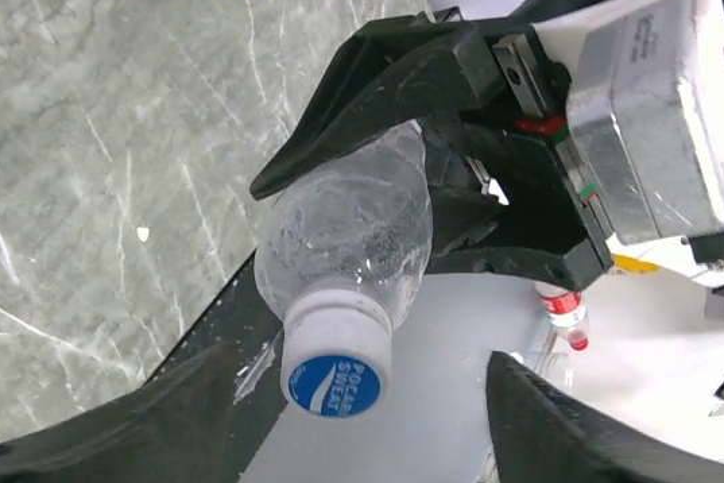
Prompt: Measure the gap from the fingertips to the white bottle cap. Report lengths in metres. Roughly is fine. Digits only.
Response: 0.02

